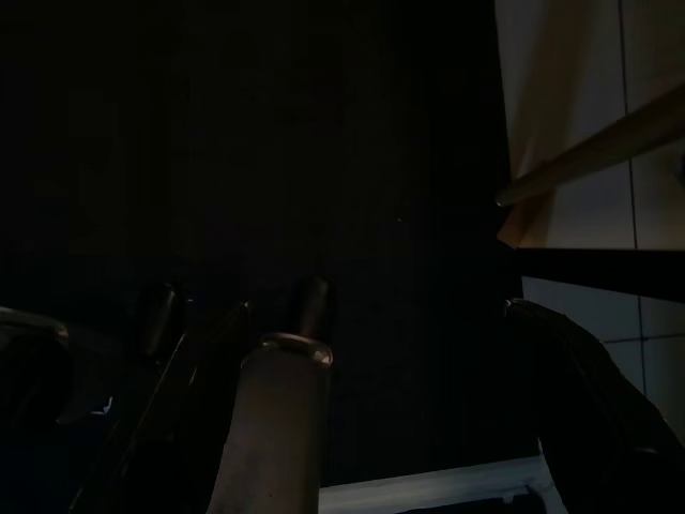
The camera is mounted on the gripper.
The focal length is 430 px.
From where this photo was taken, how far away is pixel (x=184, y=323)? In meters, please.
Approximately 0.611 m
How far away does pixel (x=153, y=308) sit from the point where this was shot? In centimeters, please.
Approximately 57.9 cm
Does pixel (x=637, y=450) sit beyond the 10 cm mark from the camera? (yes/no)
No
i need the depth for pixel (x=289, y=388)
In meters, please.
Approximately 0.239 m
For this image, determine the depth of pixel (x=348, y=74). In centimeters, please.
Approximately 63.7 cm
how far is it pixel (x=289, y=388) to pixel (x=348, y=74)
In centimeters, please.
Approximately 52.5 cm
